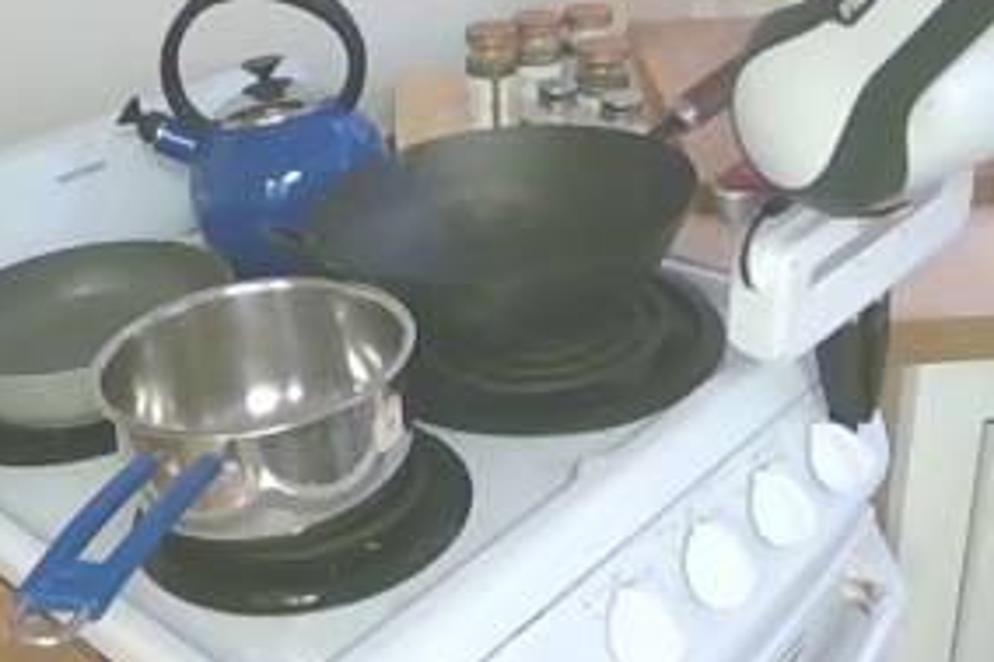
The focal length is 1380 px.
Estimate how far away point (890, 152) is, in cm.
59.0
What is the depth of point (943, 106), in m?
0.597
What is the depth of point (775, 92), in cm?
61.4
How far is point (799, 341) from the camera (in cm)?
75.4
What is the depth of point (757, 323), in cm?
74.4
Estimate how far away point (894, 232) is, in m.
0.791
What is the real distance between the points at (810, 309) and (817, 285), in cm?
1.4
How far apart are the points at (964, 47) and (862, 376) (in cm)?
33.7
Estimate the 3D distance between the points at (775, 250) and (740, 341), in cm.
6.0
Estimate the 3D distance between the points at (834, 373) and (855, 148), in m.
0.281
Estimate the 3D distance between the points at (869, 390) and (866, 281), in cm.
9.0
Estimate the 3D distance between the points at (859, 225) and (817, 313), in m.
0.054
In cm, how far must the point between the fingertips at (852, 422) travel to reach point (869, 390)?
3.0
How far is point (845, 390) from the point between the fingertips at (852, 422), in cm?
3.6
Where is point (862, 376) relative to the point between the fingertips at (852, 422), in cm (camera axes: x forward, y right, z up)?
-2.9, -0.4, 3.3
